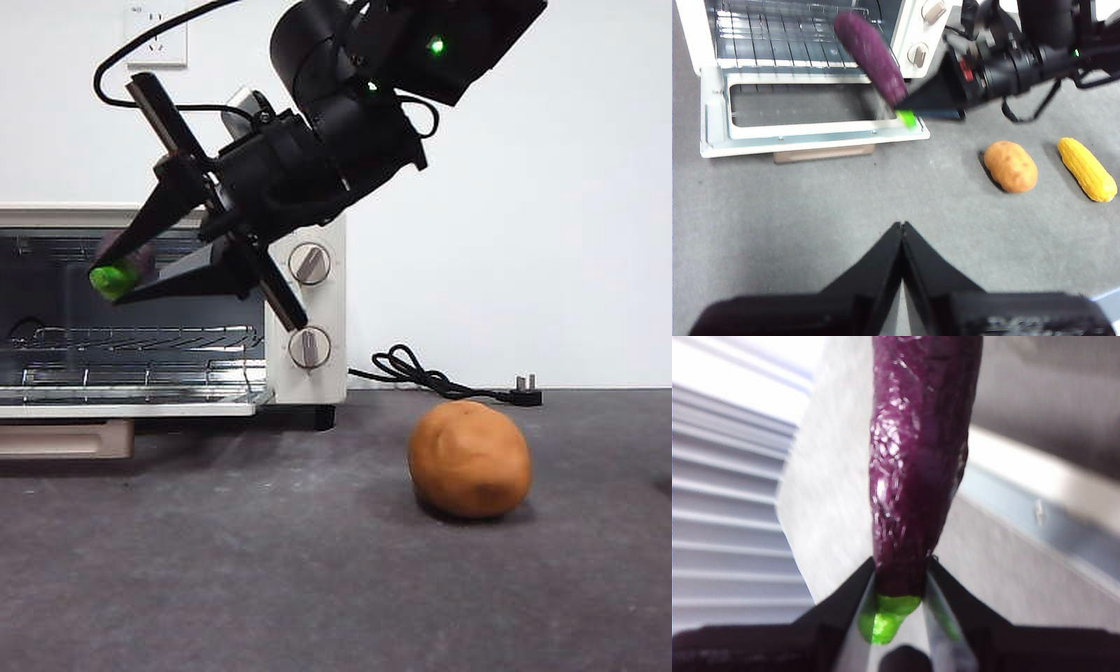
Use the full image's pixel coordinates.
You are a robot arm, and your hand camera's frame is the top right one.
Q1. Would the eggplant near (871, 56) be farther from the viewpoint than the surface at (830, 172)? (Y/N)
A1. N

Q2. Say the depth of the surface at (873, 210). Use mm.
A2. 417 millimeters

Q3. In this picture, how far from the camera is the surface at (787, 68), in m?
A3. 0.482 meters

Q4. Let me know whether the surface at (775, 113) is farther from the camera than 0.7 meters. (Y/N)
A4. N

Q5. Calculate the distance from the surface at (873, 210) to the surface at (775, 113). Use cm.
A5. 21.5 centimeters

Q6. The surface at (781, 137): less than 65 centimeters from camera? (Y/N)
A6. Y

